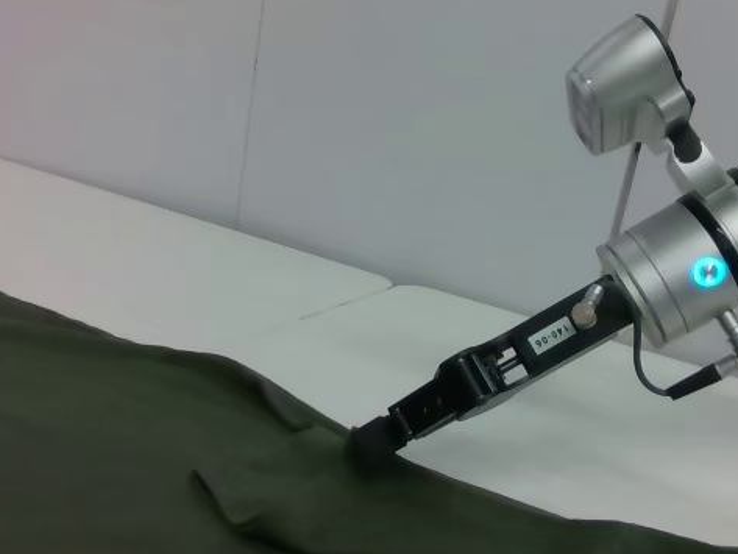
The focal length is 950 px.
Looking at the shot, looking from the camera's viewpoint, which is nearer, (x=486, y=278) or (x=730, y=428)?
(x=730, y=428)

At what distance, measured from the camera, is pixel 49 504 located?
418 millimetres

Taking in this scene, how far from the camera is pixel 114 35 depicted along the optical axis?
1.03 meters

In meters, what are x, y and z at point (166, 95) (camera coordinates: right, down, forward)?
(-0.214, -0.191, 1.012)

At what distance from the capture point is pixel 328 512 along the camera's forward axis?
445 mm

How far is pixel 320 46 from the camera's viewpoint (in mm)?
919

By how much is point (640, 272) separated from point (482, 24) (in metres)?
0.45

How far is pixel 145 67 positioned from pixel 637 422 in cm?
64.4

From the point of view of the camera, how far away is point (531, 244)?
2.801 feet

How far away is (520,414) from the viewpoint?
62.5 centimetres

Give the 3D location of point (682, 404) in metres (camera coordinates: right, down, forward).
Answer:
(0.229, 0.094, 0.693)

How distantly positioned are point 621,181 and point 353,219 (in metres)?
0.26

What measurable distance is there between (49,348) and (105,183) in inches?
20.12

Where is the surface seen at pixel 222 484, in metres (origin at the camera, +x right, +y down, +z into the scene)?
(-0.070, 0.099, 0.452)

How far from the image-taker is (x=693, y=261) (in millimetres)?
440

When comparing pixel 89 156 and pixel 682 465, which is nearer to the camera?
pixel 682 465

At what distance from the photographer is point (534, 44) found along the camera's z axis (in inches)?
32.22

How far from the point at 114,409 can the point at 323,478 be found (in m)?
0.13

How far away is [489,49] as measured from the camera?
838 millimetres

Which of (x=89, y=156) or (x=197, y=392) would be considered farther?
(x=89, y=156)

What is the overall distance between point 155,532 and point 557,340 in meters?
0.21

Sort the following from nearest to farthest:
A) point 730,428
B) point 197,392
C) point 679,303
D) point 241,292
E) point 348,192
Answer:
1. point 679,303
2. point 197,392
3. point 730,428
4. point 241,292
5. point 348,192

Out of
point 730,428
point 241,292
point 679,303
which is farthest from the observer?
point 241,292
